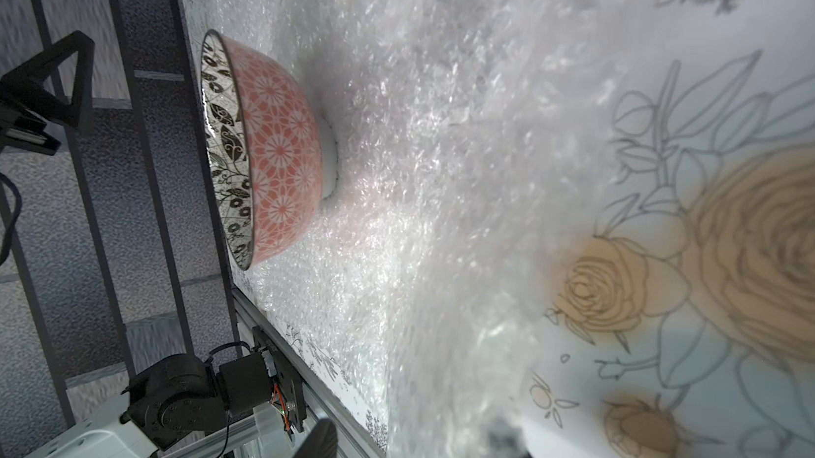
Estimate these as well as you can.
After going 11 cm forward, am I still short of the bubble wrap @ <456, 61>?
No.
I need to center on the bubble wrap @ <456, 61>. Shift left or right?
Right.
